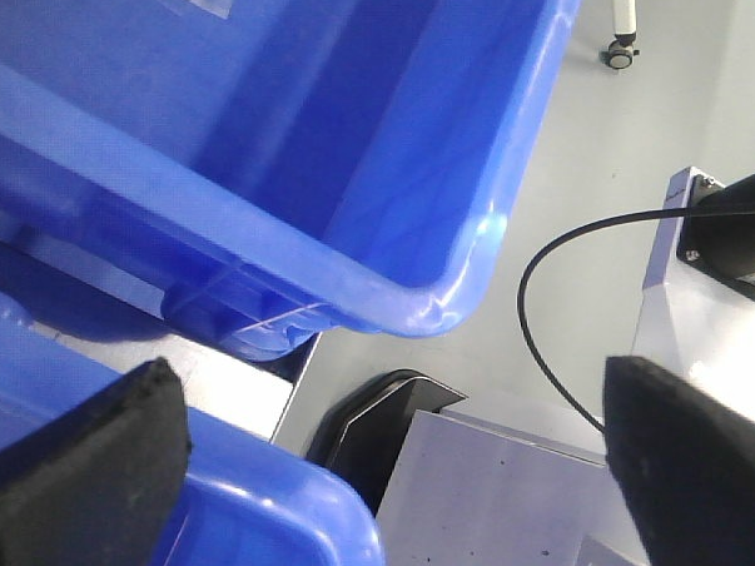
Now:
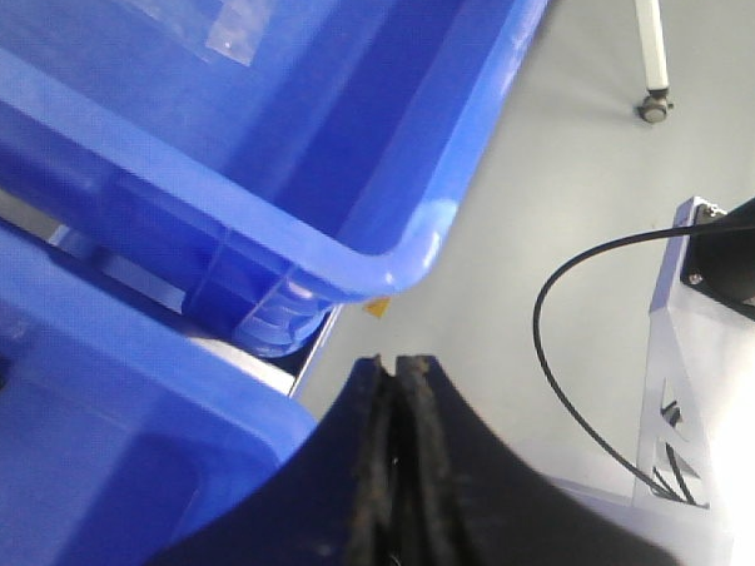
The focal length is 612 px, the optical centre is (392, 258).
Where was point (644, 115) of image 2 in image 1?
[609, 61]
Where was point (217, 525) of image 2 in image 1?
on the gripper
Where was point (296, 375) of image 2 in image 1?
[293, 382]
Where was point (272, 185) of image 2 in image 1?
[257, 164]
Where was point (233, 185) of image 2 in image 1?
[253, 210]
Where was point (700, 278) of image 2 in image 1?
[697, 254]
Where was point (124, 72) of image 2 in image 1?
[78, 25]
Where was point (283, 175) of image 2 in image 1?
[269, 150]
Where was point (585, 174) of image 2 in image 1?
[550, 122]
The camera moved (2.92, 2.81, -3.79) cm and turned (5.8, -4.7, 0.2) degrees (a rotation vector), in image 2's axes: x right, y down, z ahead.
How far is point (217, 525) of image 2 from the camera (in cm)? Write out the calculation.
Match in image 1: it moves with the camera, so can't triangulate
Estimated depth ≈ 6.6 cm
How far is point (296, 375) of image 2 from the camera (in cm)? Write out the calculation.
Match in image 1: (293, 382)
Lens distortion: small
Corrected for the turn = (293, 382) rotated by (-5.8, 4.7, -0.2) degrees = (343, 447)
Disparity in y = 447 - 375 = 72 px
Pixels from centre = 447 - 258 = 189 px
Depth = (focal length · move down - pixels from centre · move ahead) / disparity = (612 · 2.81 - 189 · (-3.79)) / 72 = (1719.72 - (-716.31)) / 72 = 2436.03 / 72 = 33.8 cm
